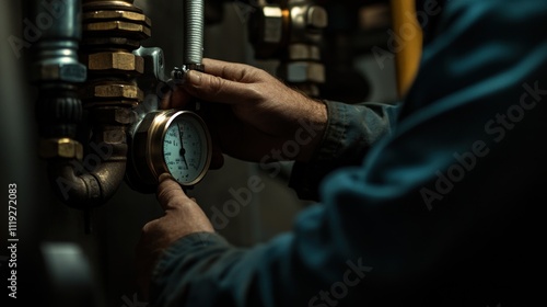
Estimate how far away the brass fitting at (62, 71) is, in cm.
96.6
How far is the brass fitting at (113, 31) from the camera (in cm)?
101.9
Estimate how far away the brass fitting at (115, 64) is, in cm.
102.0
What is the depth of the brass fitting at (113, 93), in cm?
102.6
